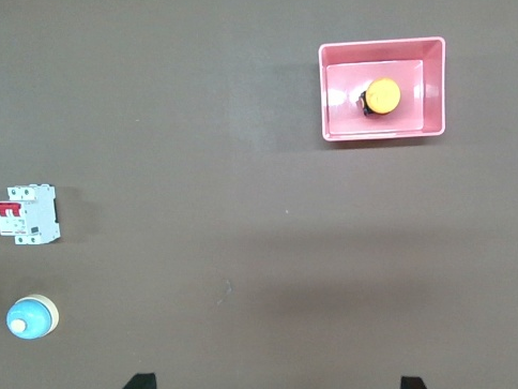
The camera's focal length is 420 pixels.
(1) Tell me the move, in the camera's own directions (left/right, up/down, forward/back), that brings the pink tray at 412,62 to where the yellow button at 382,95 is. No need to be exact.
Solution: left: 0.05m / down: 0.07m / back: 0.07m
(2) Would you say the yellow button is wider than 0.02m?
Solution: yes
